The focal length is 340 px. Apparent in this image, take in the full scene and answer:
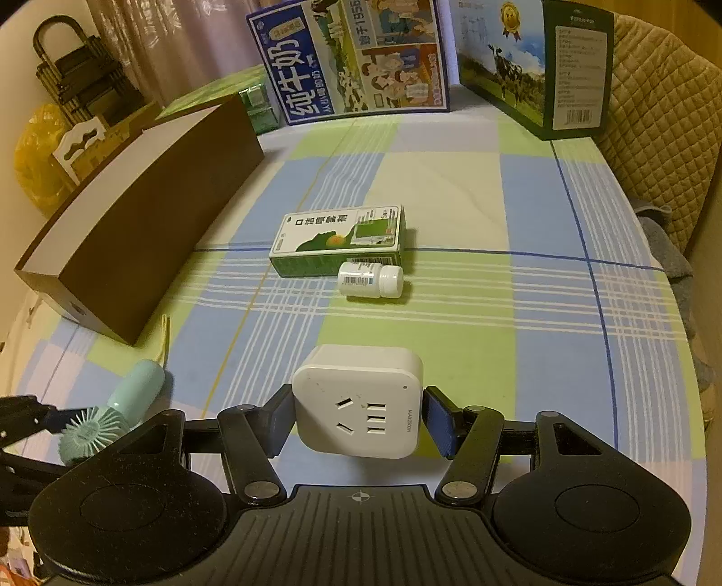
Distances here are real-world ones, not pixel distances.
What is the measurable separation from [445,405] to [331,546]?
72mm

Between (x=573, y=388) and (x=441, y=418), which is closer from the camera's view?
(x=441, y=418)

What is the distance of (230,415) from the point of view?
92mm

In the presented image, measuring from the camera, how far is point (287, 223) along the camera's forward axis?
0.304 metres

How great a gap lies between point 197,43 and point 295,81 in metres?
1.311

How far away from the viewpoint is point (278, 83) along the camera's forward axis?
450 millimetres

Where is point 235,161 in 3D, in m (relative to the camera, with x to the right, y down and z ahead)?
(-0.174, -0.207, 0.409)

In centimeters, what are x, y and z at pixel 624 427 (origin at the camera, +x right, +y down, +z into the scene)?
(17.6, 7.7, 16.6)

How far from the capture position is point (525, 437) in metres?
0.083

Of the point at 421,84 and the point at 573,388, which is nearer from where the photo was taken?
the point at 573,388

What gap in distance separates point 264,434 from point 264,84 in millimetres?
571

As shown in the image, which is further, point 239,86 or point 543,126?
point 239,86

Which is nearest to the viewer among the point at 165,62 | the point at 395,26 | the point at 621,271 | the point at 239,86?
the point at 621,271

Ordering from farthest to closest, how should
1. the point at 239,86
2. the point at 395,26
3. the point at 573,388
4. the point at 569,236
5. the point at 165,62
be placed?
1. the point at 165,62
2. the point at 239,86
3. the point at 395,26
4. the point at 569,236
5. the point at 573,388

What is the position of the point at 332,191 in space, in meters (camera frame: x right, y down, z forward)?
(-0.034, -0.139, 0.371)

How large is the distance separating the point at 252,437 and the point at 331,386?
49mm

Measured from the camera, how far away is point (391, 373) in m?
0.121

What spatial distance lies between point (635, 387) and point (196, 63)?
6.315ft

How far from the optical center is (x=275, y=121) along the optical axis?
515 millimetres

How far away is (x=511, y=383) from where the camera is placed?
0.207 meters

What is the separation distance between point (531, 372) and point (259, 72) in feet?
2.227

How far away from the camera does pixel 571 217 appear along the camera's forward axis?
0.920 feet

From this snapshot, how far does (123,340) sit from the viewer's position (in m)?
0.286
